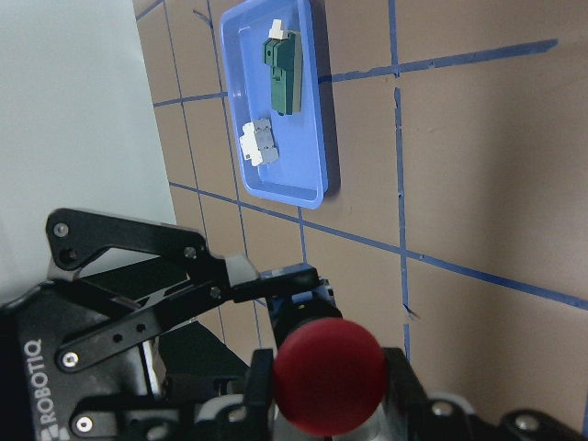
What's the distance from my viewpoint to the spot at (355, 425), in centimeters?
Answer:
Roughly 14 cm from the viewpoint.
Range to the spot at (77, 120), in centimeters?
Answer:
It's about 175 cm away.
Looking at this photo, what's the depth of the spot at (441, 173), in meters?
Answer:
Around 0.50 m.
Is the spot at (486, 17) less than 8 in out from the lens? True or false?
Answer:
False
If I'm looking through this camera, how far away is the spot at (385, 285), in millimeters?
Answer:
Depth: 634 mm.
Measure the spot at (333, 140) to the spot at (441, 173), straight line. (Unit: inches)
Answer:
Estimated: 8 in.
